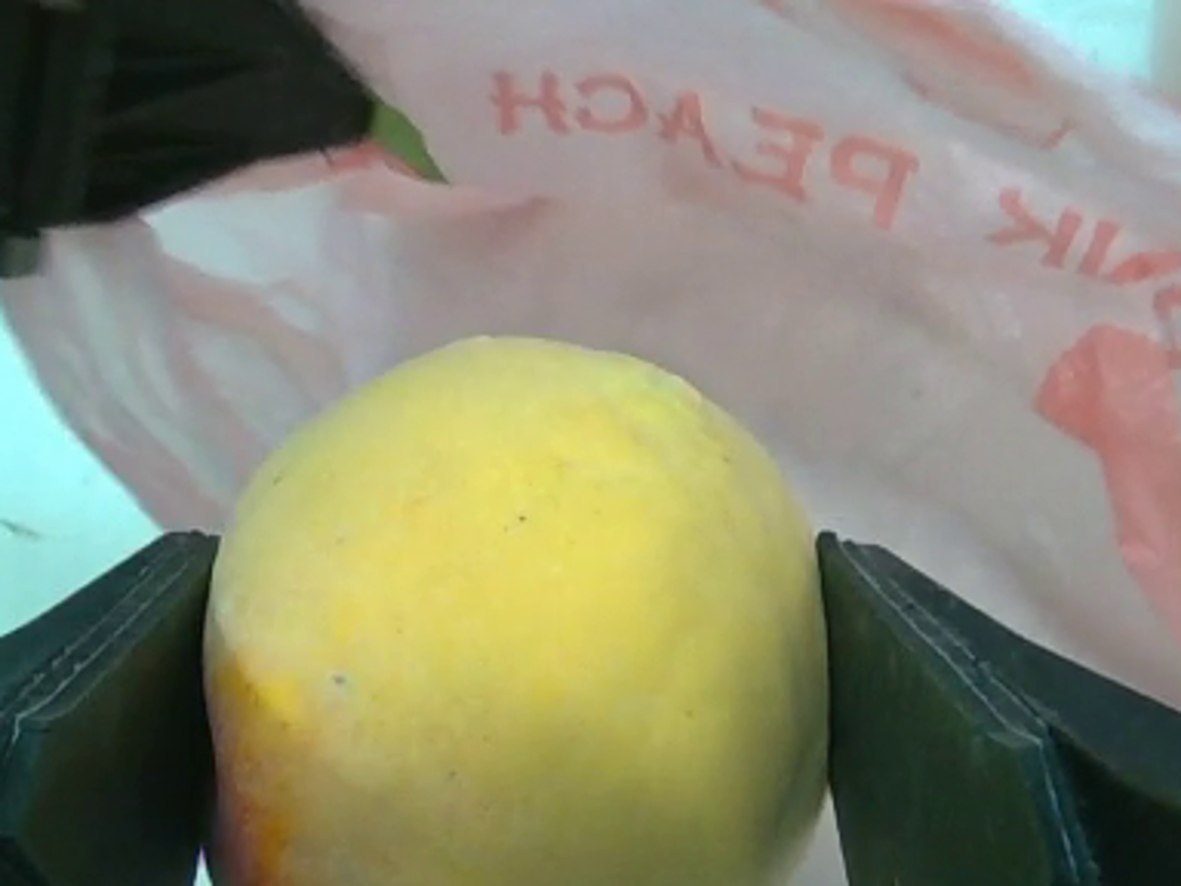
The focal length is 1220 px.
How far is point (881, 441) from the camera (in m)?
0.30
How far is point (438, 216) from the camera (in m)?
0.30
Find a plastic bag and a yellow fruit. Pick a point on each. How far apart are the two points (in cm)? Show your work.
Plastic bag: pixel (1068, 339), depth ≈ 27.0 cm
Yellow fruit: pixel (515, 632), depth ≈ 10.6 cm
Difference in the image plane ≈ 12.7 cm
Depth difference = 27.0 − 10.6 = 16.4 cm
Total distance = √(difference in the image plane² + depth difference²) = √(12.7² + 16.4²) = 20.7 cm
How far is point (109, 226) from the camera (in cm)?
24.6
